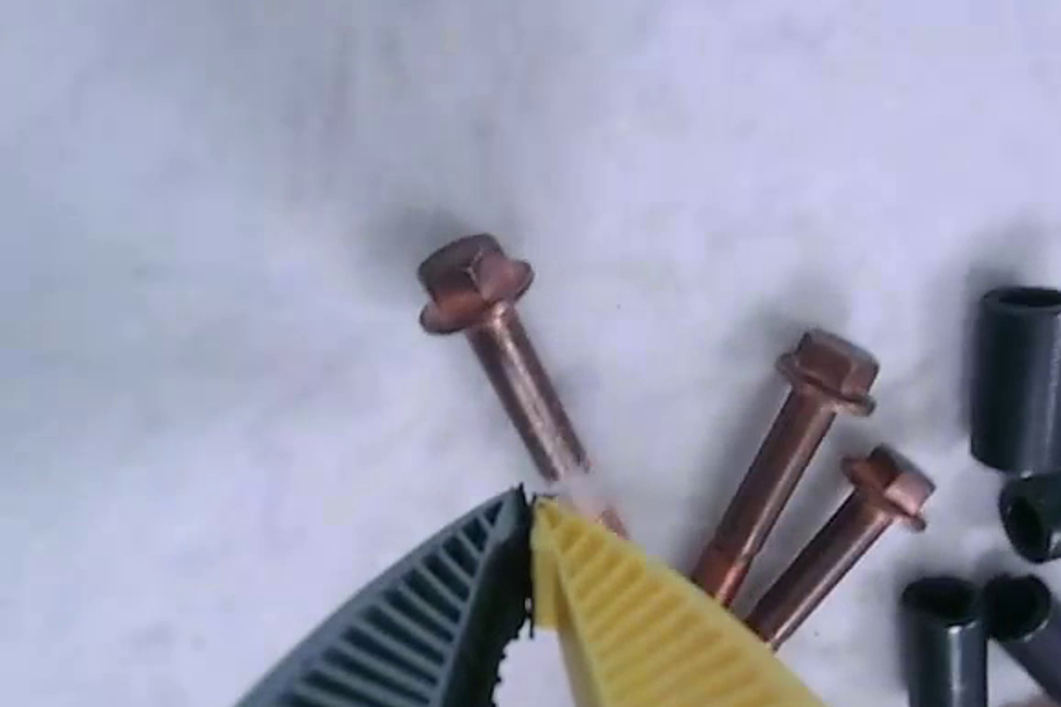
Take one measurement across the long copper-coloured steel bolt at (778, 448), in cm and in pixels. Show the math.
Actual size ~ 5.3 cm
Edges: (703, 552), (853, 345)
Size in the image = sqrt((853 - 703)**2 + (552 - 345)**2) = 256 px
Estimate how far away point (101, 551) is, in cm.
15.6
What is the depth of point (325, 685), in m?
0.09
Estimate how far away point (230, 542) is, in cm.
16.0
